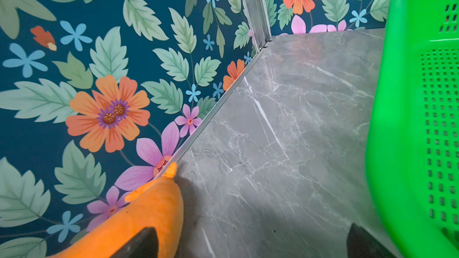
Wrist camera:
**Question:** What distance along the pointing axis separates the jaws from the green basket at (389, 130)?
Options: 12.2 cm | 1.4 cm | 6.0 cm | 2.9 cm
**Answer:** 2.9 cm

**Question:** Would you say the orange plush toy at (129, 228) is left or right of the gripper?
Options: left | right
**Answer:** left

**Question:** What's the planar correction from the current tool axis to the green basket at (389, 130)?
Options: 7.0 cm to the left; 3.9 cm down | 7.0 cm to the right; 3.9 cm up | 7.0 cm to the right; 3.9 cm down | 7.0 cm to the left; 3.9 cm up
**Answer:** 7.0 cm to the right; 3.9 cm up

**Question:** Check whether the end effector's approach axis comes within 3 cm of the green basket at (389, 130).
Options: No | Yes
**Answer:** No

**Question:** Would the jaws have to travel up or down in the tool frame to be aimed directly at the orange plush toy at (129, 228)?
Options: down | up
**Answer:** down

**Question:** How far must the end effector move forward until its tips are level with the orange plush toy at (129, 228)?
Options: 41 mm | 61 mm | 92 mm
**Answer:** 41 mm

